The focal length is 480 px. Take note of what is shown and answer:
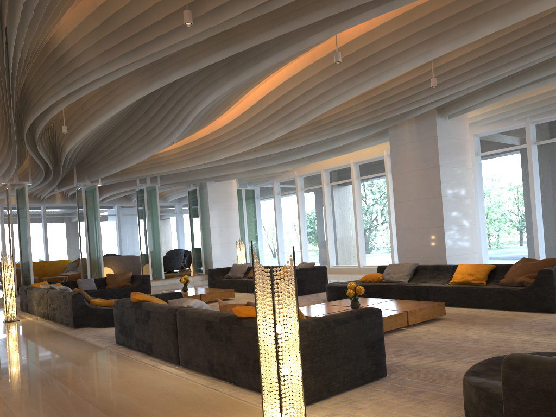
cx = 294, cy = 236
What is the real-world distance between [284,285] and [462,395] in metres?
1.58

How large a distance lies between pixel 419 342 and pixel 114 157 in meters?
10.7

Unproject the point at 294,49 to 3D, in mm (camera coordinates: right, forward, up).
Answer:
(-8, 5989, 2328)

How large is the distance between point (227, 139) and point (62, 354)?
7298mm

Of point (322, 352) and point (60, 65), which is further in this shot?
point (60, 65)

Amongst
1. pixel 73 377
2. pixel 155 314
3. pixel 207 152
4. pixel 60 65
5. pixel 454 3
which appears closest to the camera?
pixel 73 377

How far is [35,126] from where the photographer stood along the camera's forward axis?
357 inches

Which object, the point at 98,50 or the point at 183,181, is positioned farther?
the point at 183,181

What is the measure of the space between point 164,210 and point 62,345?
730 inches

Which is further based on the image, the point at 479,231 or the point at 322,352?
the point at 479,231

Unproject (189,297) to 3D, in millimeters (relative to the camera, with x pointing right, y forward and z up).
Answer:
(-2110, 9634, -1220)

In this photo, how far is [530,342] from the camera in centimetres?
474

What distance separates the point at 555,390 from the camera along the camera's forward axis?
1.98m

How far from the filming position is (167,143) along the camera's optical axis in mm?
10728

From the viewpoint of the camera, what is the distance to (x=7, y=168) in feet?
45.3

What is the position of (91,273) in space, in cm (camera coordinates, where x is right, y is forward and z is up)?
(-667, 1579, -123)

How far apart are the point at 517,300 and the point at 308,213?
11173mm

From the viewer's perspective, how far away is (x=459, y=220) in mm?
10294

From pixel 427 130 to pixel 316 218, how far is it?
23.8 ft

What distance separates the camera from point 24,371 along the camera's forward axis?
16.8 ft

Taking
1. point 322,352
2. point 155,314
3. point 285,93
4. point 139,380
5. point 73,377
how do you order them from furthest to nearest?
1. point 285,93
2. point 155,314
3. point 73,377
4. point 139,380
5. point 322,352

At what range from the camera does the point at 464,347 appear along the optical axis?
15.6 ft

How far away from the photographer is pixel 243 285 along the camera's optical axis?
11.6m
